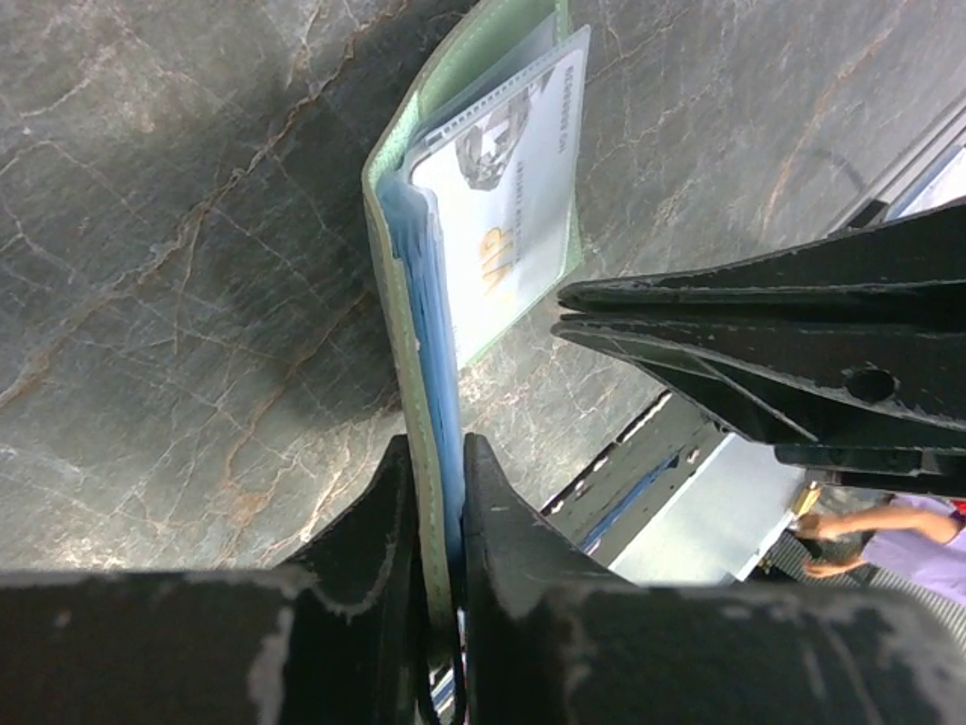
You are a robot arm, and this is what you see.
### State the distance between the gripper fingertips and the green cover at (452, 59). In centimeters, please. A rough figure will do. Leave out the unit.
8

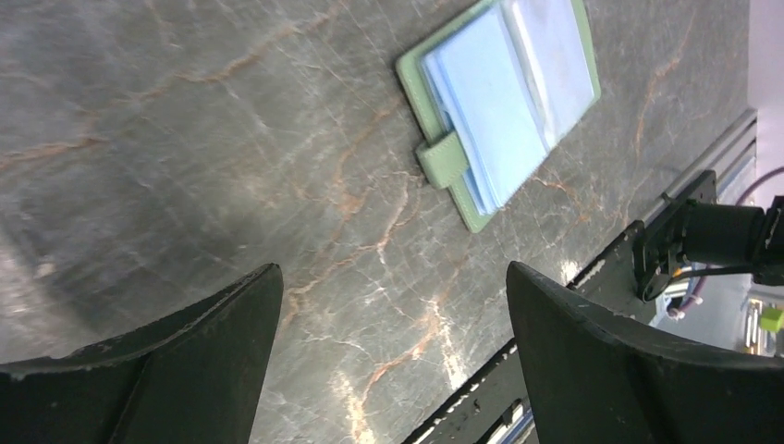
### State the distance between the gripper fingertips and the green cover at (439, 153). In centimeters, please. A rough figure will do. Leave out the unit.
7

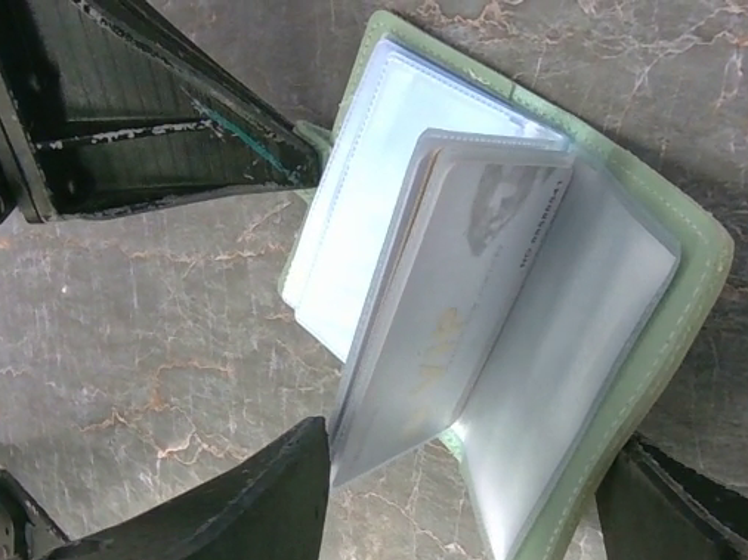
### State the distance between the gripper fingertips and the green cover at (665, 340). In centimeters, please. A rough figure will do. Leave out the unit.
5

